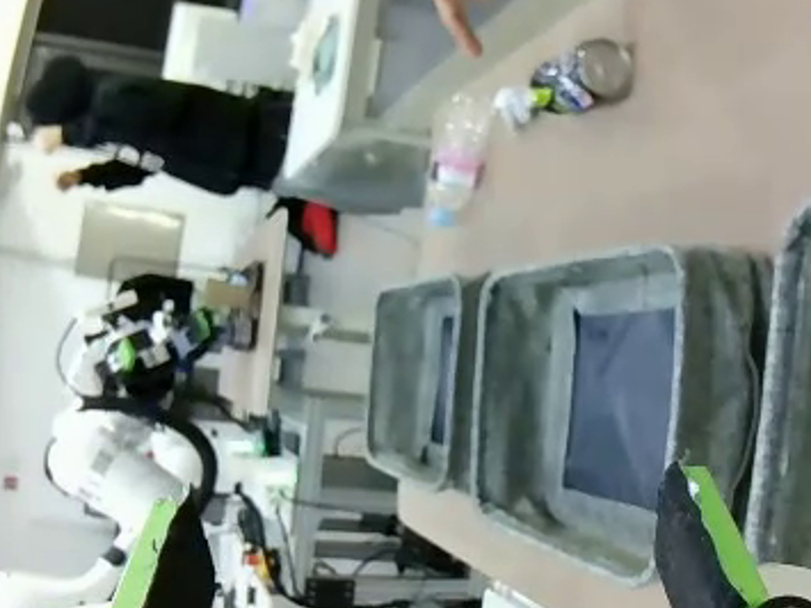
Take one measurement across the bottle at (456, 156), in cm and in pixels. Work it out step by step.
Actual span ~ 16.7 cm
Opposite edges: (443, 225), (469, 95)
Span in pixels = sqrt((469 - 443)**2 + (225 - 95)**2) = 133 px
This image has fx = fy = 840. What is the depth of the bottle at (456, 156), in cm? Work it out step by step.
Distance from the camera = focal length * actual span / span in pixels = 840 * 16.7 / 133 = 105.5 cm
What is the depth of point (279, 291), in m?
2.309
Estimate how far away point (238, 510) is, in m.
2.455
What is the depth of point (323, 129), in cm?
197.2
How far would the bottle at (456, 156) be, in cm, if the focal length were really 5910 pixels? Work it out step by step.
Distance from the camera = focal length * actual span / span in pixels = 5910 * 16.7 / 133 = 742.1 cm
